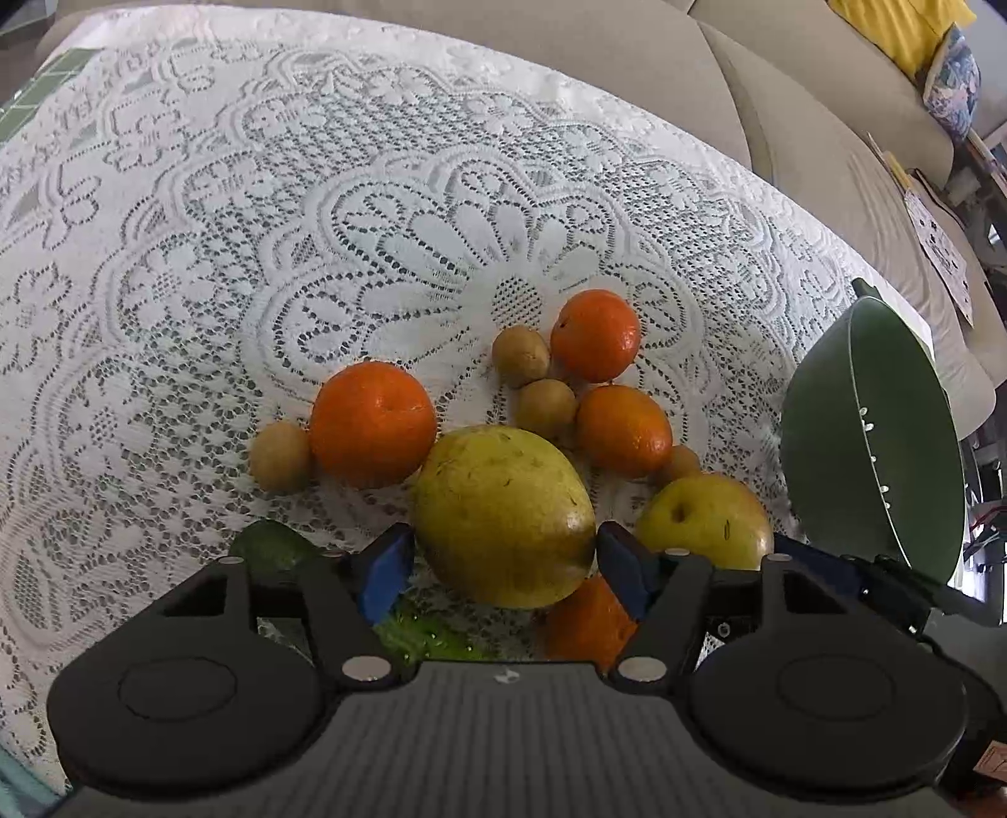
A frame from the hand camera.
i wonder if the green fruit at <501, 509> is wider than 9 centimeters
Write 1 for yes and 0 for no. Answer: 0
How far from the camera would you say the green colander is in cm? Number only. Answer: 28.7
